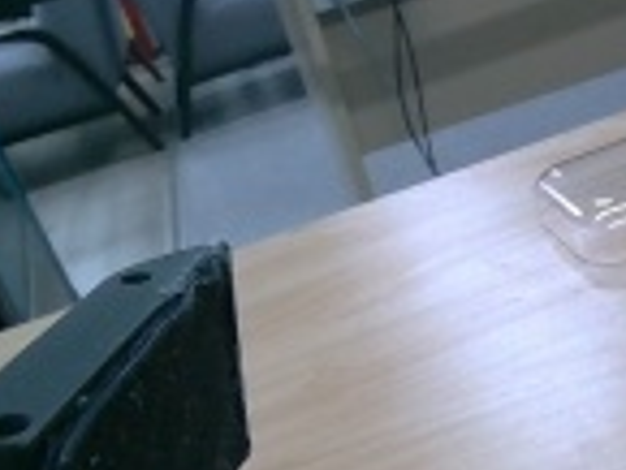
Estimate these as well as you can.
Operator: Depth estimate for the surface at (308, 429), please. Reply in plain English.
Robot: Roughly 0.42 m.
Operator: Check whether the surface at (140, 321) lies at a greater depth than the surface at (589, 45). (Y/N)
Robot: N
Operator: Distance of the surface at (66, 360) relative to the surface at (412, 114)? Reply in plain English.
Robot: Approximately 1.34 m.
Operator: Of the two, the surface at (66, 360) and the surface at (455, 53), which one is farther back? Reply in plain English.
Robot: The surface at (455, 53) is farther.
